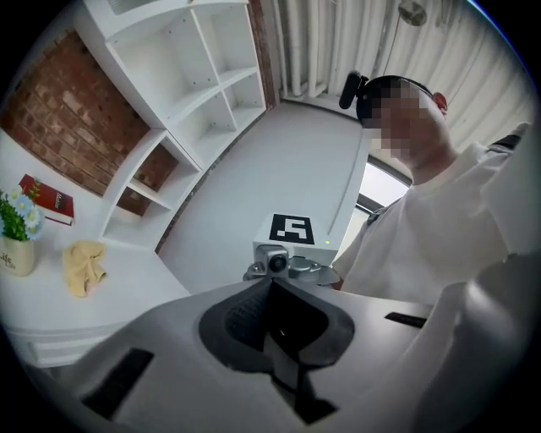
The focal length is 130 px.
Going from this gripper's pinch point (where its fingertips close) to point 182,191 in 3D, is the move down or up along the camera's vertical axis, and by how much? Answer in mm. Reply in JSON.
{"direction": "up", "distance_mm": 178}

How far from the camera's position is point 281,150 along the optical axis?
1.022 meters

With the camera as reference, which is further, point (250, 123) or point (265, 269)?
point (250, 123)

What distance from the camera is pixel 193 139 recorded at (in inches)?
26.96

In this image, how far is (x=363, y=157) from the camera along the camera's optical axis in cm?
93.2

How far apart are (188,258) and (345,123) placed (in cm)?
195.0

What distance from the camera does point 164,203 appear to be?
502 millimetres

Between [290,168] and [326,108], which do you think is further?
[326,108]

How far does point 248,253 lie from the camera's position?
2.581 ft

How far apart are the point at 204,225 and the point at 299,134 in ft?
3.761

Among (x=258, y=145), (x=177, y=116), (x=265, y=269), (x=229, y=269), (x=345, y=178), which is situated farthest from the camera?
(x=258, y=145)

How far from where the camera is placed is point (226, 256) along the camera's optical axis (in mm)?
793

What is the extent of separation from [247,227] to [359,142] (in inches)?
51.42

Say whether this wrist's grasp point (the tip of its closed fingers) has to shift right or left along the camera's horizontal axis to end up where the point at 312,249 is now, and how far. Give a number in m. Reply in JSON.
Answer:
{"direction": "right", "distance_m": 0.034}

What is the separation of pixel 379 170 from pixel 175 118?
2.057 meters

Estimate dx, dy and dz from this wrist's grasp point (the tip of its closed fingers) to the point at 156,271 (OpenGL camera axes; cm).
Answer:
(-50.4, -18.9, -30.7)

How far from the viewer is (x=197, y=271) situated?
2.561 ft

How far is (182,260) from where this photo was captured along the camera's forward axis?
0.812 meters

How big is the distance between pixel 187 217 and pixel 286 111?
5.024 feet

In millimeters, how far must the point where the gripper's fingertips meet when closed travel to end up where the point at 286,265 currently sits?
10

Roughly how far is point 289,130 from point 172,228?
54.25 inches

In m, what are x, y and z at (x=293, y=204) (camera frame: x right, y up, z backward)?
(0.153, 0.075, -0.858)

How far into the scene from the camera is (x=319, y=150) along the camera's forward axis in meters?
0.993

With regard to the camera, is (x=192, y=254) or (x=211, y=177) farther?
(x=211, y=177)

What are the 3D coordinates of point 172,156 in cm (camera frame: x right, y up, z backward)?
(-63.2, 37.6, -65.9)

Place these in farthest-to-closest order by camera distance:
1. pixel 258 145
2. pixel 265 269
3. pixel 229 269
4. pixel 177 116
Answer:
pixel 258 145 > pixel 229 269 > pixel 177 116 > pixel 265 269

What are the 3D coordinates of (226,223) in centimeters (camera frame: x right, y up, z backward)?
(-30.8, -5.9, -86.0)
